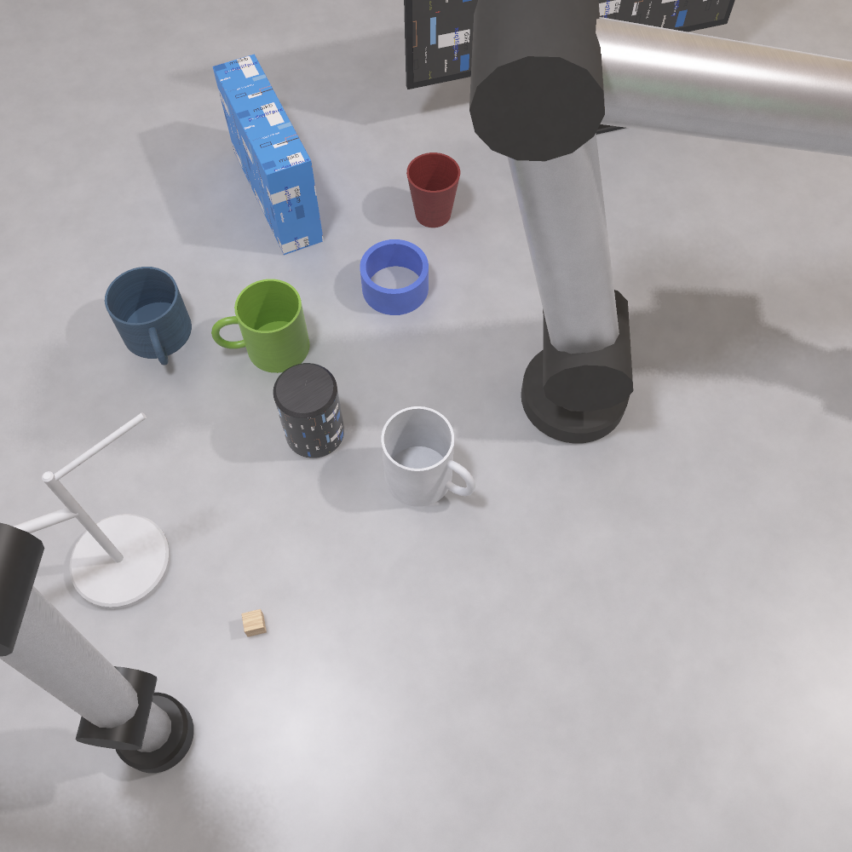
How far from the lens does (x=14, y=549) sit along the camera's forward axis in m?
0.508

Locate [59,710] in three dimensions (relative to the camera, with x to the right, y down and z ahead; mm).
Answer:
(-396, 307, 967)

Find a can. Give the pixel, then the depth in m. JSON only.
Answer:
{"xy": [309, 410], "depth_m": 1.018}

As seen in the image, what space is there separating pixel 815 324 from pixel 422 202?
0.558 metres

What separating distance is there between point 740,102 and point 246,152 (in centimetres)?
71.5

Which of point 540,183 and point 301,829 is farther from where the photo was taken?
point 301,829

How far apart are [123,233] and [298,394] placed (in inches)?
17.80

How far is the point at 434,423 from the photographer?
1.053 meters

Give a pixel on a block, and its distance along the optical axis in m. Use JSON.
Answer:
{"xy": [254, 623], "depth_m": 0.991}

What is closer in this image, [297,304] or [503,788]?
[503,788]

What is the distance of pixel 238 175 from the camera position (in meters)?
1.336

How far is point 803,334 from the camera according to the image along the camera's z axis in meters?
1.199

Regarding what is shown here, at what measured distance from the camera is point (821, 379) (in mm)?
1165

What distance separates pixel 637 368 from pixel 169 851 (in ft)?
2.569

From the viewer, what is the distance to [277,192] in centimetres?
116.0

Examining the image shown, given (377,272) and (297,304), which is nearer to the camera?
(297,304)

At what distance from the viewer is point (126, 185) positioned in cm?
132.8

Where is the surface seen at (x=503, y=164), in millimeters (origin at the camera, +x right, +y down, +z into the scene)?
(116, -394, 1347)

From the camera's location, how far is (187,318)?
46.72 inches
